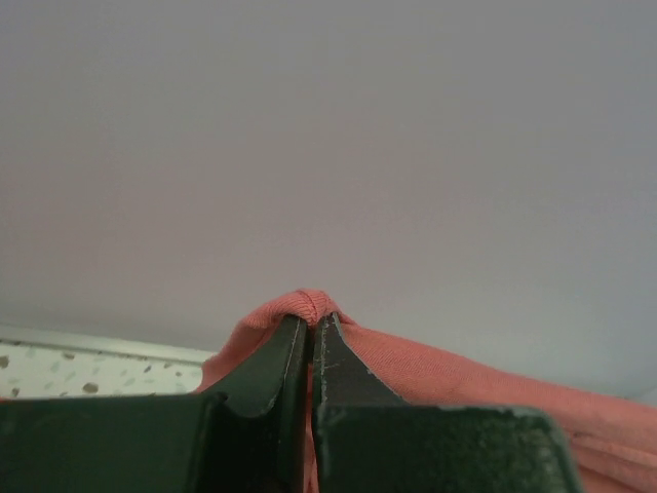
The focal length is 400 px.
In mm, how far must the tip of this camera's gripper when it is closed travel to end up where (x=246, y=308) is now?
404

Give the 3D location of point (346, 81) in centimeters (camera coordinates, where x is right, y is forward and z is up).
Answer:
(0.9, 30.9, 13.0)

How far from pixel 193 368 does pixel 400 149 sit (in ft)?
1.43

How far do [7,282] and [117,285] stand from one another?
0.14 meters

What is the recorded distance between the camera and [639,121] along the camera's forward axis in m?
0.34

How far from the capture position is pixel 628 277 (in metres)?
0.50

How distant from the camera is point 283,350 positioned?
9.9cm

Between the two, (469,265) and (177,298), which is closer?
(469,265)

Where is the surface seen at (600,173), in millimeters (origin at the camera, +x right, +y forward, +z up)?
(252, 376, 73)

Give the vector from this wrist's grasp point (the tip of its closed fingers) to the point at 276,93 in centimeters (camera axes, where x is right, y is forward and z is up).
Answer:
(-3.8, 16.7, 14.8)

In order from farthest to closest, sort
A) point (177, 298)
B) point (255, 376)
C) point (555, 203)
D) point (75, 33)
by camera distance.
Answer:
point (177, 298)
point (555, 203)
point (75, 33)
point (255, 376)

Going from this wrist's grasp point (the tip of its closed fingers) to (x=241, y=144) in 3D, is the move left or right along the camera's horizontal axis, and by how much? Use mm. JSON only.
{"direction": "left", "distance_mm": 74}

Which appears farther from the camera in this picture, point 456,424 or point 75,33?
point 75,33

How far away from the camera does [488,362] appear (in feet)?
2.17

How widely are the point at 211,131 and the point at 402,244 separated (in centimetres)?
23.0

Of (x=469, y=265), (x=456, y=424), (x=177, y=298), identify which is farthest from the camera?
(x=177, y=298)

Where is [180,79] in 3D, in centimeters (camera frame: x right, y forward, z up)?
(-12.0, 30.7, 13.1)

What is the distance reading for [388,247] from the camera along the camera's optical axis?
448 millimetres

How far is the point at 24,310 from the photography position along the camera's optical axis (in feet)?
1.75

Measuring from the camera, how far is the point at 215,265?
0.47 meters

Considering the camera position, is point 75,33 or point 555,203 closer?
point 75,33

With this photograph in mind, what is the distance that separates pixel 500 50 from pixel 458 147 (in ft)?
0.28

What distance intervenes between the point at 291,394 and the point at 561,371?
0.76 metres

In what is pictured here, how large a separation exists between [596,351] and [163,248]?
669mm

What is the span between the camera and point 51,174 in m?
0.37

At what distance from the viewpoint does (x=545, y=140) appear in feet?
1.15

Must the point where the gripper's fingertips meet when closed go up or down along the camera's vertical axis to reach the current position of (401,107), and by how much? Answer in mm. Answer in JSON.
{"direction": "up", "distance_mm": 140}
